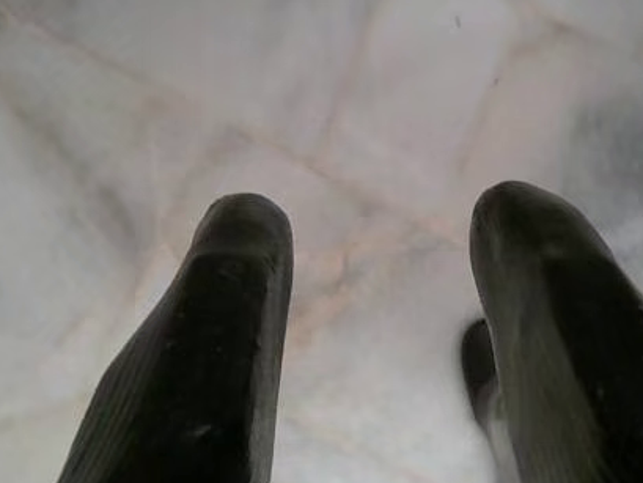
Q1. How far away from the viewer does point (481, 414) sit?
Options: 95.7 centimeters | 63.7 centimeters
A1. 63.7 centimeters

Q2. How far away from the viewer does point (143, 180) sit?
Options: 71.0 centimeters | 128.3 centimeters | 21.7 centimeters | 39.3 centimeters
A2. 71.0 centimeters

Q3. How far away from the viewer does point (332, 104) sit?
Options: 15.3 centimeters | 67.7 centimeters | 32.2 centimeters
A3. 67.7 centimeters

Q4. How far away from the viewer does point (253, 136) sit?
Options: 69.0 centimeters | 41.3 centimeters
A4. 69.0 centimeters

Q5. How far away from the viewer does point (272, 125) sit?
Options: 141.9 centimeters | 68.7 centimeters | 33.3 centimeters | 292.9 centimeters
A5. 68.7 centimeters

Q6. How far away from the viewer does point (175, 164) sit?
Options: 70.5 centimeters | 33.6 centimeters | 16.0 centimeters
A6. 70.5 centimeters

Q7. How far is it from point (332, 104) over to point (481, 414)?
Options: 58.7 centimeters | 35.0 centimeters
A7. 35.0 centimeters

